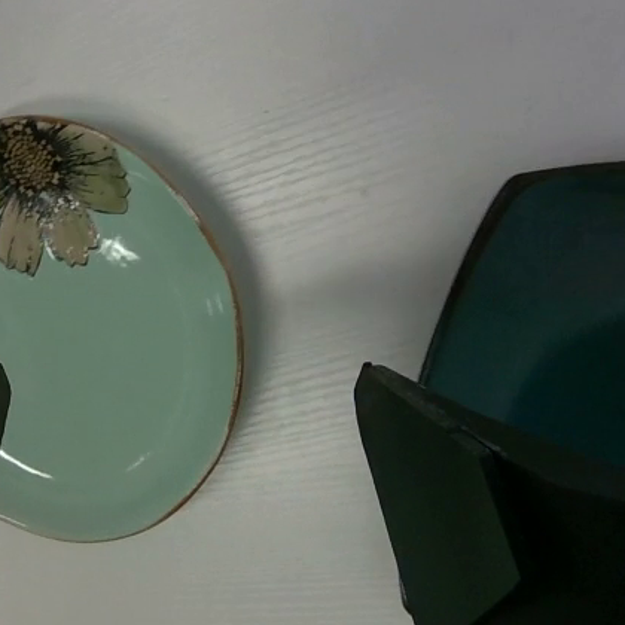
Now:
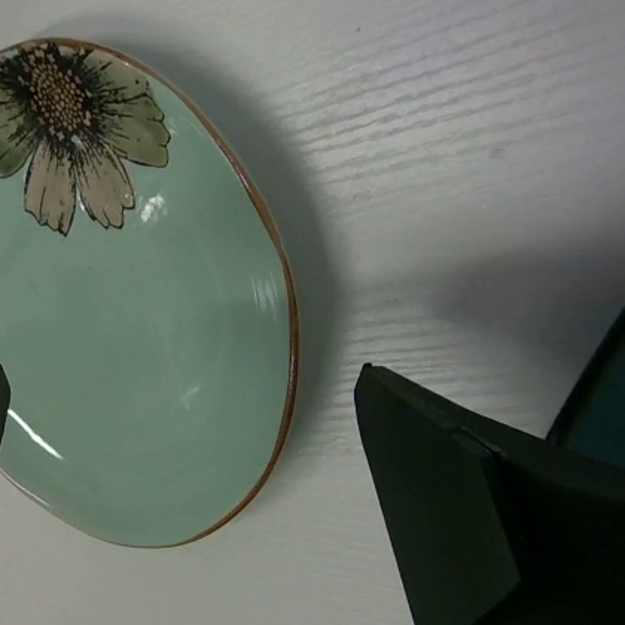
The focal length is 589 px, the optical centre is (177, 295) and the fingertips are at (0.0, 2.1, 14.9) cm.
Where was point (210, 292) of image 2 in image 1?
[165, 309]
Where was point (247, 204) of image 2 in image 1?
[198, 235]
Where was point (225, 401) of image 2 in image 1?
[183, 397]
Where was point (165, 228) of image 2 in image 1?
[125, 262]
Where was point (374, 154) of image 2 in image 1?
[283, 196]
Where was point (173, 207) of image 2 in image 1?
[132, 244]
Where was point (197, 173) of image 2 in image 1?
[153, 216]
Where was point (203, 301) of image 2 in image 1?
[159, 317]
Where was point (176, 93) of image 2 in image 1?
[138, 155]
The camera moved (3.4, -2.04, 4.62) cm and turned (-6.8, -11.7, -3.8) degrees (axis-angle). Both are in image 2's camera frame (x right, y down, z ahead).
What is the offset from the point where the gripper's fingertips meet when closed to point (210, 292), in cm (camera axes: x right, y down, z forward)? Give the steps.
Match in image 1: (165, 309)
Lens distortion: small
Without the rotation = (165, 309) rotated by (6.8, 11.7, 3.8) degrees = (288, 242)
Disparity in x = 288 - 210 = 78 px
Pixels from centre = 288 - 177 = 111 px
Depth = (focal length * move right - pixels from centre * move ahead) / disparity = (589 * 3.4 - 111 * 4.62) / 78 = (2002.6 - 512.82) / 78 = 1489.78 / 78 = 19.1 cm
Right of the camera = (x - centre x) * depth / focal length = (210 - 177) * 19.1 / 589 = 1.1 cm
Down from the camera = (y - centre y) * depth / focal length = (292 - 295) * 19.1 / 589 = -0.1 cm
Offset = (right, down, depth) - fingertips = (1.1, -0.1, 19.1) - (0.0, 2.1, 14.9) = (1.1, -2.2, 4.2) cm
If I closed now, would that point be between the fingertips? no
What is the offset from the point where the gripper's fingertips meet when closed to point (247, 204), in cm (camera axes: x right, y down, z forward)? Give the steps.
Match in image 1: (198, 235)
Lens distortion: small
Without the rotation = (198, 235) rotated by (6.8, 11.7, 3.8) degrees = (329, 166)
Disparity in x = 329 - 247 = 82 px
Pixels from centre = 329 - 177 = 152 px
Depth = (focal length * move right - pixels from centre * move ahead) / disparity = (589 * 3.4 - 152 * 4.62) / 82 = (2002.6 - 702.24) / 82 = 1300.36 / 82 = 15.9 cm
Right of the camera = (x - centre x) * depth / focal length = (247 - 177) * 15.9 / 589 = 1.9 cm
Down from the camera = (y - centre y) * depth / focal length = (204 - 295) * 15.9 / 589 = -2.5 cm
Offset = (right, down, depth) - fingertips = (1.9, -2.5, 15.9) - (0.0, 2.1, 14.9) = (1.9, -4.6, 1.0) cm
If I closed now, would that point be between the fingertips? no
